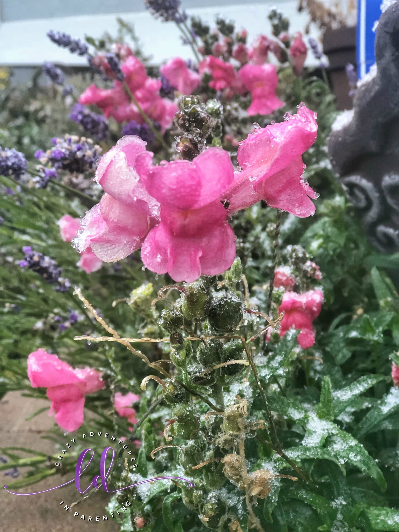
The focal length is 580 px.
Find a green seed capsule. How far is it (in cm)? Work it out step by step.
Position in the image: (225, 313)
Edge pixels: (216, 332), (234, 294)
Size in pixels = √((234 − 216)² + (332 − 294)²) = 42 px
True size ≈ 1.1 cm
Distance from the camera = focal length × true size / size in pixels = 580 × 1.1 / 42 = 15.2 cm
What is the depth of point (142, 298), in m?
0.207
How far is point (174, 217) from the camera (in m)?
0.143
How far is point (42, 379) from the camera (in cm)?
20.7
